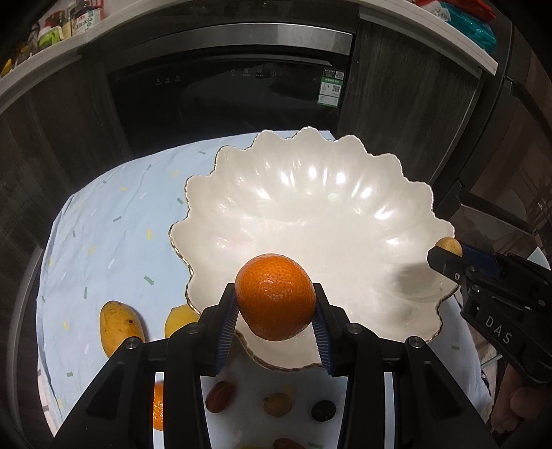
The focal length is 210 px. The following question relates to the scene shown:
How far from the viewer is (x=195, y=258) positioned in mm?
167

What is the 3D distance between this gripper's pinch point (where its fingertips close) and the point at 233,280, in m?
0.070

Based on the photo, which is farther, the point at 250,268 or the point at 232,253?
the point at 232,253

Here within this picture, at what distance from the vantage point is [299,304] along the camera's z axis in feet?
0.289

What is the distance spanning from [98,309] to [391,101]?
60.8 centimetres

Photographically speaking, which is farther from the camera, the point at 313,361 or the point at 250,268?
the point at 313,361

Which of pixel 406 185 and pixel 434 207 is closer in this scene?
pixel 406 185

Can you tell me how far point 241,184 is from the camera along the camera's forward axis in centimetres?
24.3

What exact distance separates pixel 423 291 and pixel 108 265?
35.6 cm

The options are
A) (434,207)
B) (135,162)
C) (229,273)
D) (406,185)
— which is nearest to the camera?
(229,273)

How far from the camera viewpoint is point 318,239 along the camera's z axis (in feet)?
0.770

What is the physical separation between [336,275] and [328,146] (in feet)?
0.570

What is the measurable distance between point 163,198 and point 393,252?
0.309 meters

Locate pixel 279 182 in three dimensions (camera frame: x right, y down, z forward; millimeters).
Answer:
(8, -66, 266)

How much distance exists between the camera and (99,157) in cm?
43.2

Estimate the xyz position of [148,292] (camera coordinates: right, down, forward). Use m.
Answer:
(-0.133, 0.062, 0.193)

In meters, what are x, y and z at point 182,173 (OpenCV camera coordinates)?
(-0.140, -0.094, 0.296)

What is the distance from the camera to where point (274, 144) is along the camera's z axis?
25.8 centimetres

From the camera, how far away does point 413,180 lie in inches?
19.42

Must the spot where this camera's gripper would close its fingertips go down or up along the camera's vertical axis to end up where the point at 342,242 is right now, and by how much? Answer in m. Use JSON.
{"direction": "up", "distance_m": 0.025}

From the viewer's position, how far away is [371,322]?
0.559 ft

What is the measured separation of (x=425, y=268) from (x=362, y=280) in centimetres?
7.3

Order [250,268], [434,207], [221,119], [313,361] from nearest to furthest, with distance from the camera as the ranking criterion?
1. [250,268]
2. [313,361]
3. [221,119]
4. [434,207]

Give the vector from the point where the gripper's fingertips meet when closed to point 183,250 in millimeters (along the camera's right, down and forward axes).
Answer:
(-72, -22, 29)

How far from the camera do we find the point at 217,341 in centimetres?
6.9

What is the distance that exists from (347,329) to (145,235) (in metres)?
0.250

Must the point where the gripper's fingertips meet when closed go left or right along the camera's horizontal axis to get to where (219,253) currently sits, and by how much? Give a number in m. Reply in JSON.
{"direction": "left", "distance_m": 0.052}
